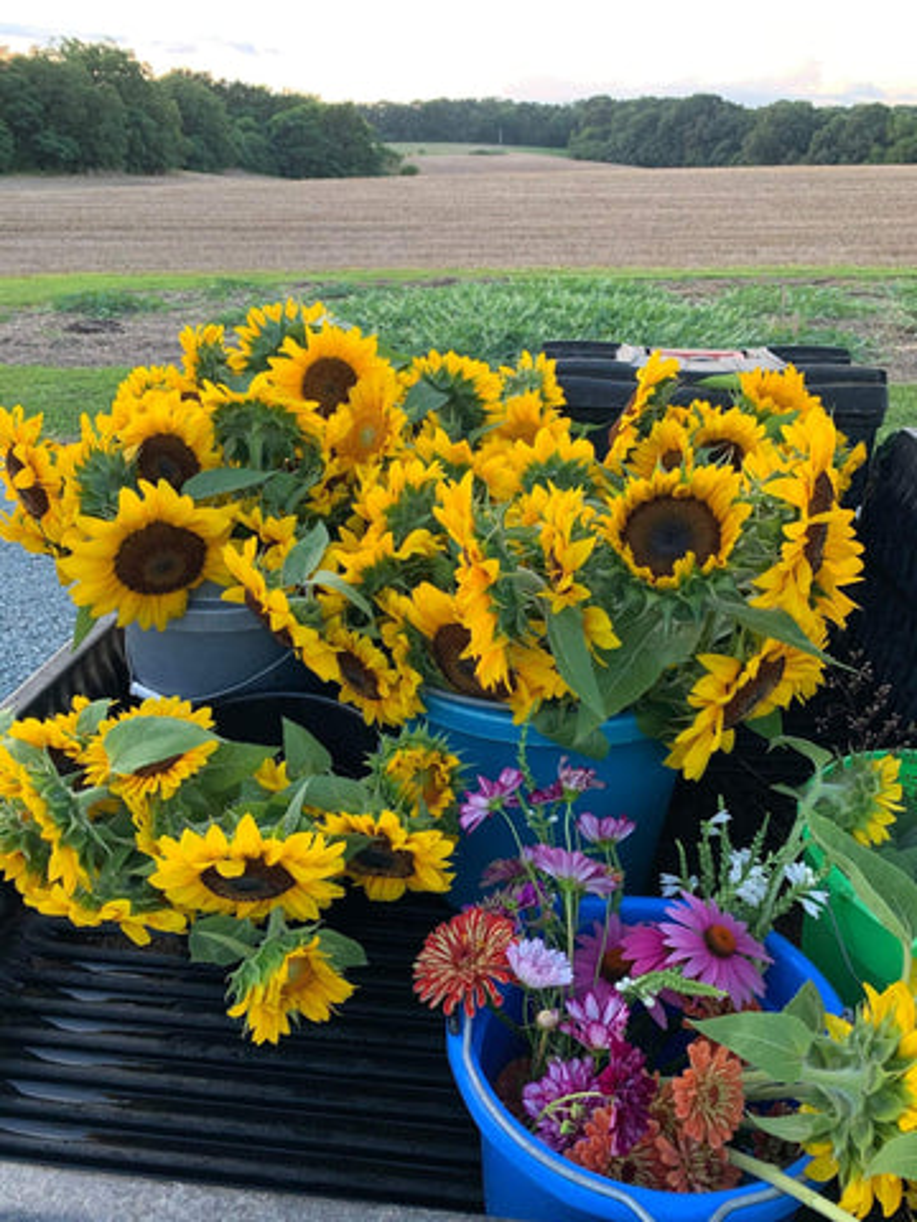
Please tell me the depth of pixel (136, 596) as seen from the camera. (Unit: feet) 5.9 feet
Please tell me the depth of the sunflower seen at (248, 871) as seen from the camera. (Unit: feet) 4.8 feet
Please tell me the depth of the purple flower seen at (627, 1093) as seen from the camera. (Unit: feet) 4.4 feet
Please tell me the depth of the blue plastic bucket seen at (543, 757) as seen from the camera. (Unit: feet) 5.6 feet
